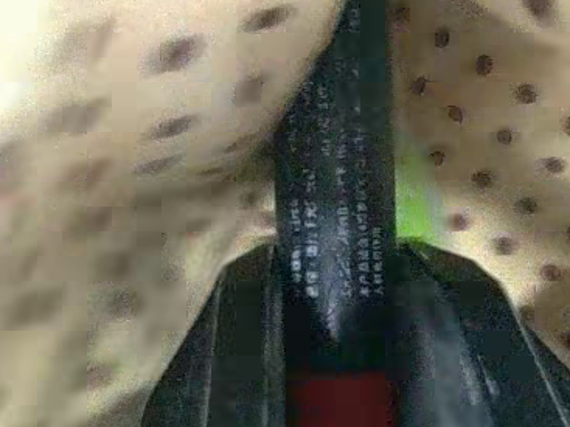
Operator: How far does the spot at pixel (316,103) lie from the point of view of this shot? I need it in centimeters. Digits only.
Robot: 8.3
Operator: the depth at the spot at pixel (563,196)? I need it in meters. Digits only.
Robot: 0.108
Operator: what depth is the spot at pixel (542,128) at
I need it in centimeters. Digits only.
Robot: 10.8
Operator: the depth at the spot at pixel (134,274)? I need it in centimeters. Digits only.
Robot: 9.4
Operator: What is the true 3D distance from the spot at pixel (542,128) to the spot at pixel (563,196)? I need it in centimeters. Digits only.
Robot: 1.3
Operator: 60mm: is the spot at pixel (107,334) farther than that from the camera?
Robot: Yep
